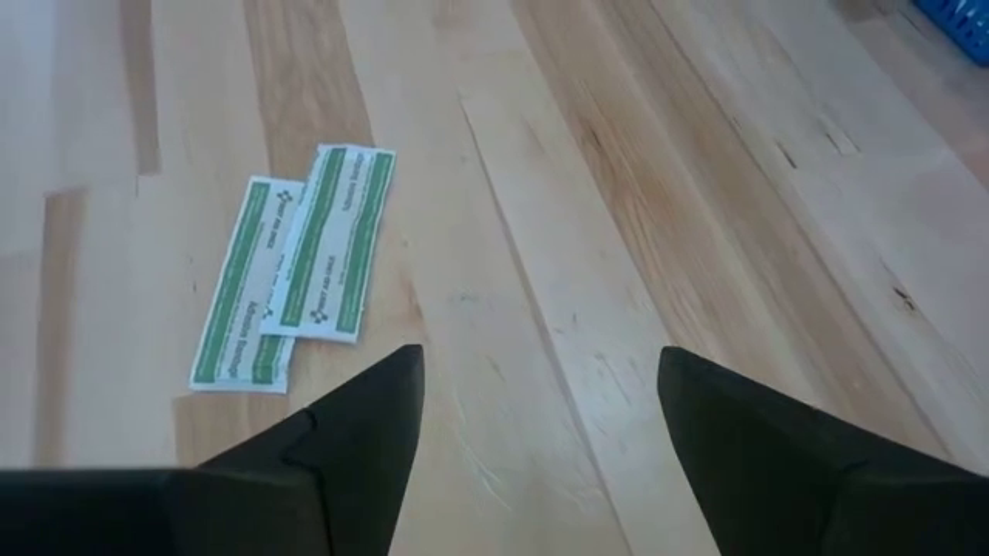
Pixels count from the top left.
Question: Is the pale-green strip at (238,261) less than 7 centimeters from the gripper's fingertips? Answer yes or no.
Answer: no

Question: Does the green-striped white packet at (320,284) lie left or right of the jaws?
Answer: left

Question: How far forward along the gripper's pointing direction does the green-striped white packet at (320,284) sit relative to the gripper's fingertips, in cm? A rough figure will do.
Answer: 9

